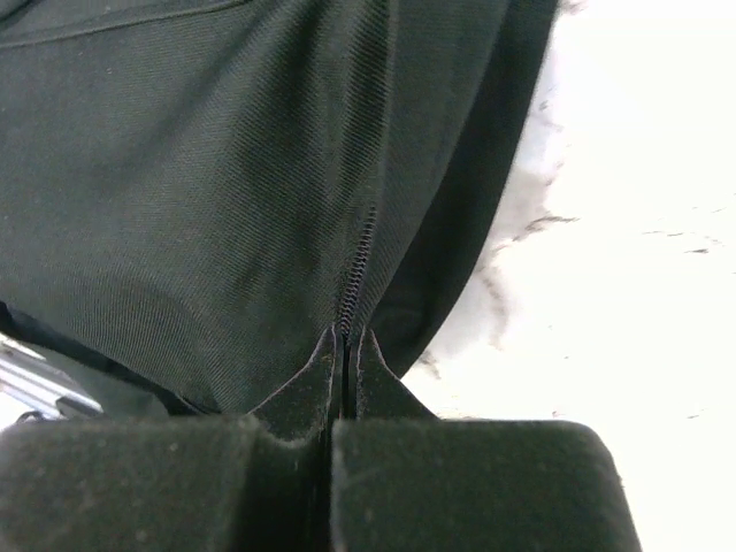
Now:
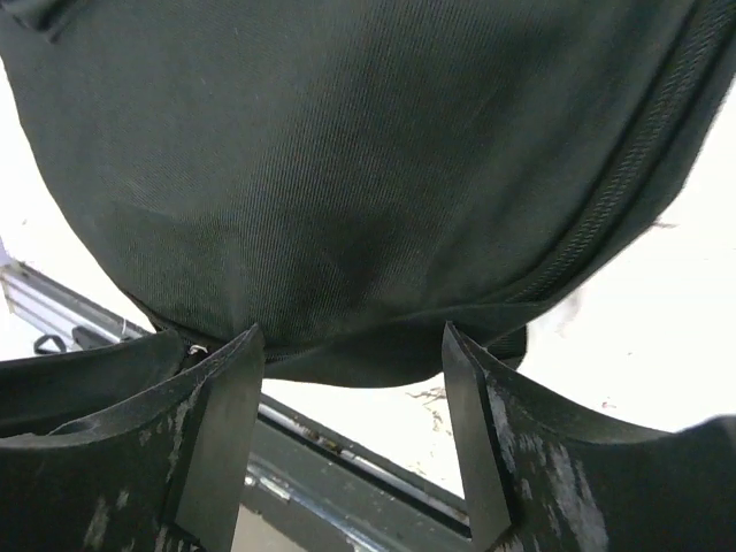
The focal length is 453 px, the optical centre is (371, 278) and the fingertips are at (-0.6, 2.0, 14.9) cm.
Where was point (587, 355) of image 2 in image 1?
[526, 365]
